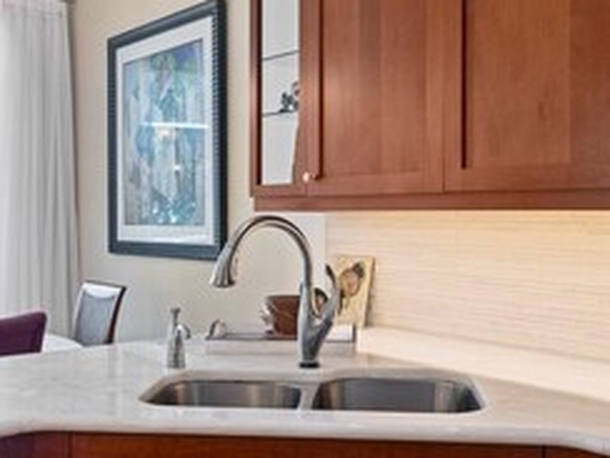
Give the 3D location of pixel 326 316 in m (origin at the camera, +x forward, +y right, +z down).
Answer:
(2.07, 0.05, 0.22)

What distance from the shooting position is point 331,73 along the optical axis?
2.13 meters

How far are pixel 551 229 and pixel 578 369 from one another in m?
0.35

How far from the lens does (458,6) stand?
1.80 m

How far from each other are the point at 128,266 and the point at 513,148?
97.8 inches

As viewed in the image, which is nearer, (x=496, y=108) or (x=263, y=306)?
(x=496, y=108)

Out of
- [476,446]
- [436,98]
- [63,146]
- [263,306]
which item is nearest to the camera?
[476,446]

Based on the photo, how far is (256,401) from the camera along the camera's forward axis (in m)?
2.03

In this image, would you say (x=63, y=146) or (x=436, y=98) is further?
(x=63, y=146)

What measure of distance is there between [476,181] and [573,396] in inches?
19.9

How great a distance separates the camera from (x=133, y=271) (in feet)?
12.3

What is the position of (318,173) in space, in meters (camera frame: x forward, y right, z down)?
(2.18, 0.04, -0.15)

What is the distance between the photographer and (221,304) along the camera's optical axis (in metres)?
3.15

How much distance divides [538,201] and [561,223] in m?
0.35

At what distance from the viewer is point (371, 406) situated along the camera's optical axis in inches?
80.5

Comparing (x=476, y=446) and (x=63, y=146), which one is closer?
(x=476, y=446)

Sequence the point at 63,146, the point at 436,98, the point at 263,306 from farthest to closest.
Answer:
the point at 63,146 > the point at 263,306 > the point at 436,98

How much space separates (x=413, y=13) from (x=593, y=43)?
49cm

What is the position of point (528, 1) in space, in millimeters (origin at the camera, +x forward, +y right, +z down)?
(1665, 474, -484)

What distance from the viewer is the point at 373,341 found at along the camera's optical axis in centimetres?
227

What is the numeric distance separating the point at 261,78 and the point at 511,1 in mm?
917

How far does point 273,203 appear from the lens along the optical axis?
7.68ft

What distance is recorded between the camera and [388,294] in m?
2.41
